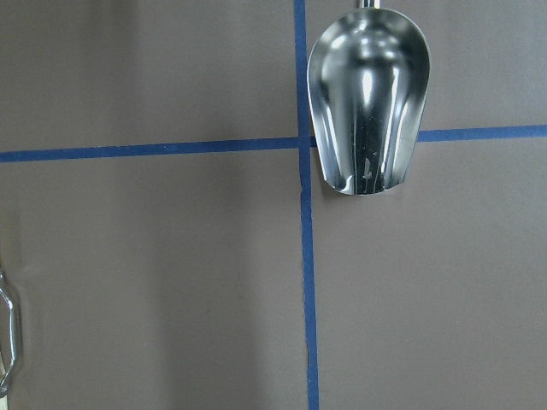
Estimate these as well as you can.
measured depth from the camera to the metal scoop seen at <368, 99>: 32.2 cm
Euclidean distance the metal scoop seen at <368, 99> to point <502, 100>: 12.6 cm
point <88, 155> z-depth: 36.6 cm
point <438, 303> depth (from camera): 35.1 cm
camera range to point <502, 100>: 34.7 cm
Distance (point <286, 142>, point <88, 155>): 18.4 cm
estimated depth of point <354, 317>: 35.5 cm
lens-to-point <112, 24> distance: 36.4 cm
